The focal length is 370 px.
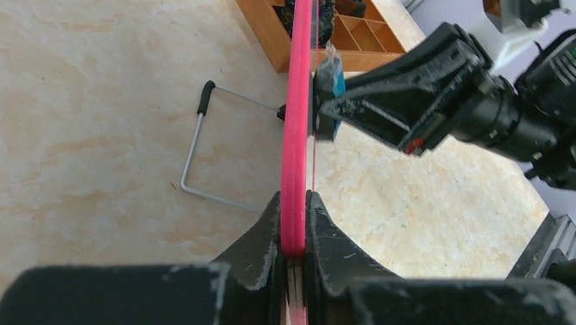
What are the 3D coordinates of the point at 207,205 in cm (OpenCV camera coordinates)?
(-7.9, 4.3, 36.9)

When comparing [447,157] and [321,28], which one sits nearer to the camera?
[321,28]

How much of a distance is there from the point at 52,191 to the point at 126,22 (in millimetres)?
225

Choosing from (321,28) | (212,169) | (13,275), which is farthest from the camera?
(321,28)

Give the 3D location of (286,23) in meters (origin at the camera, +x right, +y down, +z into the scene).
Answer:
(-0.002, -0.205, 0.541)

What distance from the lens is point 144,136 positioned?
36.7cm

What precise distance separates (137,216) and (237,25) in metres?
0.340

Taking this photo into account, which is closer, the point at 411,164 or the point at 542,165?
the point at 542,165

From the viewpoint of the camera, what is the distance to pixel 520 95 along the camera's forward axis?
307 mm

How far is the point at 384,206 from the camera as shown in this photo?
53.1 centimetres

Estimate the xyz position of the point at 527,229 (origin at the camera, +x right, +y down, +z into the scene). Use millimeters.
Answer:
(506, 142, 768)

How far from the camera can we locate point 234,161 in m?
0.415

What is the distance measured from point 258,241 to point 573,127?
334 mm

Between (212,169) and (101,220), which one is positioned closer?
(101,220)

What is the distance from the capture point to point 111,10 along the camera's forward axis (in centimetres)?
42.2

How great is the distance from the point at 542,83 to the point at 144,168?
0.351 m

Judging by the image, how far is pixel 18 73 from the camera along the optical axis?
0.326m

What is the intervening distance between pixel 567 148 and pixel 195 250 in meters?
0.345

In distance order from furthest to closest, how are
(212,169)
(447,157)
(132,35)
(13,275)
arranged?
(447,157) > (132,35) > (212,169) > (13,275)

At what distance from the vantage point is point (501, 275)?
61.7 centimetres

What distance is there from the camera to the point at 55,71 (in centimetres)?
34.6

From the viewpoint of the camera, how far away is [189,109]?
1.362 ft

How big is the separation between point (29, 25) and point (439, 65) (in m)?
0.377
